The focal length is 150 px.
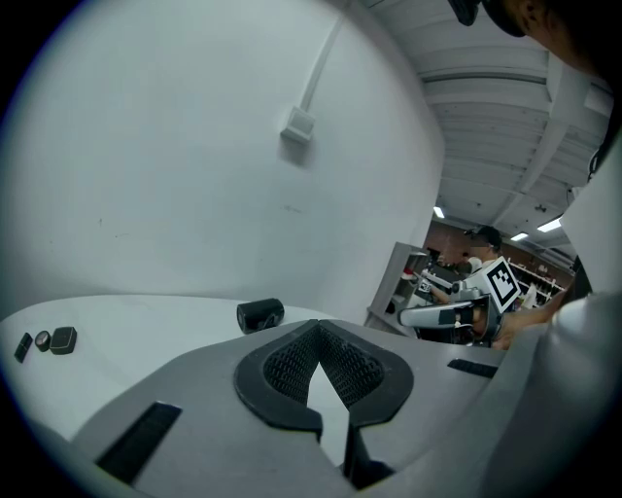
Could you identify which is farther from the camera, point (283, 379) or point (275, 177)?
point (275, 177)

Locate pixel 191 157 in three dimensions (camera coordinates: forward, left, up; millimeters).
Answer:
(279, 312, 239)

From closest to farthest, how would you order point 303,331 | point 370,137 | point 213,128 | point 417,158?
point 303,331 < point 213,128 < point 370,137 < point 417,158

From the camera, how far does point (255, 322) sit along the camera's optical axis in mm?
322

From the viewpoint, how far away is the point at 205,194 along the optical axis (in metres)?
0.33

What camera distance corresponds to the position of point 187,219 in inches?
12.79

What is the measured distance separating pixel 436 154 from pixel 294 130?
6.127ft

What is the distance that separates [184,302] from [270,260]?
314 mm

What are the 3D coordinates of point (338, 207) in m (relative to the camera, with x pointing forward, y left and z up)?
(0.618, -0.115, 0.180)

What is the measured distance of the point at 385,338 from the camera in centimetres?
7.5

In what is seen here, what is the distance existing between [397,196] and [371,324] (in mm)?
1125

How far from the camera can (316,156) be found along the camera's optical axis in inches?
18.81

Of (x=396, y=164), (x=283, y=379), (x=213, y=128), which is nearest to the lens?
(x=283, y=379)

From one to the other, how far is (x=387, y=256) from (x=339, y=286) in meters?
0.52

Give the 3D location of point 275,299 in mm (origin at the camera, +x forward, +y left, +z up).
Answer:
(400, 105, -143)

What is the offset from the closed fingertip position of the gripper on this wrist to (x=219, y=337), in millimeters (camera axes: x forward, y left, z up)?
(182, 236, -165)

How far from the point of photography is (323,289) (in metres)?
0.74

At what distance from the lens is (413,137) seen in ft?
2.67

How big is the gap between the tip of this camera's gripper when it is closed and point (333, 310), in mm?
841

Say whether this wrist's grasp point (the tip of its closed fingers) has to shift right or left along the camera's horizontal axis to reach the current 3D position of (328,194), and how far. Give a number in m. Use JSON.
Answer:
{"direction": "right", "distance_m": 0.055}

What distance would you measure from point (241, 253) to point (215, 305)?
0.18m

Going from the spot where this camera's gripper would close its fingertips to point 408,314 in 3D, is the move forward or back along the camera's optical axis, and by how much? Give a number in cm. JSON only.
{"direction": "forward", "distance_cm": 5.3}

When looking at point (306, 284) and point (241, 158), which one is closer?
point (241, 158)

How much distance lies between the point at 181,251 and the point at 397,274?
1306mm

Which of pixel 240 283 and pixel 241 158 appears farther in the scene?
pixel 240 283

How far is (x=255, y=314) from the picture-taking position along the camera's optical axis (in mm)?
326

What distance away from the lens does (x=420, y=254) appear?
4.259 feet
